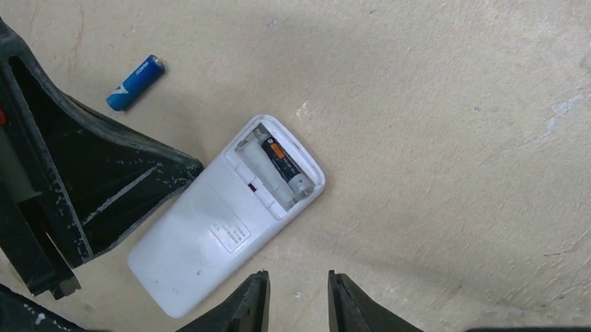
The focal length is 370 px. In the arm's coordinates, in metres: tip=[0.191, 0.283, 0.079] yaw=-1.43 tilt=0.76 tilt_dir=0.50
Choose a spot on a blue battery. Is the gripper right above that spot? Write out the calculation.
Blue battery: at (141, 79)
Going straight down, the gripper lands at: (336, 245)
Gap right in the image ≈ -0.116 m
Gap up in the image ≈ 0.096 m
Image right, in the arm's axes = (cos(yaw), sin(yaw)) = (cos(-1.43), sin(-1.43)) = (0.140, -0.990)
Image up, in the arm's axes = (-sin(yaw), cos(yaw)) = (0.990, 0.140)
Move = gap right × image right + gap up × image up = -0.116 × (0.140, -0.990) + 0.096 × (0.990, 0.140) = (0.079, 0.128) m
Goal = tip + move = (0.191, 0.283) + (0.079, 0.128) = (0.270, 0.411) m
Length of the move = √(0.079² + 0.128²) = 0.150 m
Lined up (within 0.02 m)? 0.150 ≥ 0.02, so no
